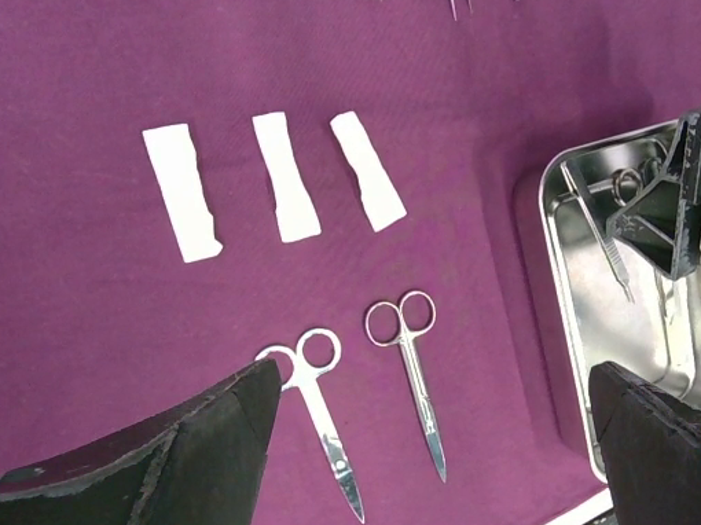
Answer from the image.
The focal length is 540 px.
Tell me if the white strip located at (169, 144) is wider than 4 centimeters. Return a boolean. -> false
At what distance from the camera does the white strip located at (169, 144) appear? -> about 27.9 centimeters
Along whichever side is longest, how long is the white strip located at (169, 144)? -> about 7.1 centimeters
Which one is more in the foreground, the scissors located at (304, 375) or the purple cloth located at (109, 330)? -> the purple cloth
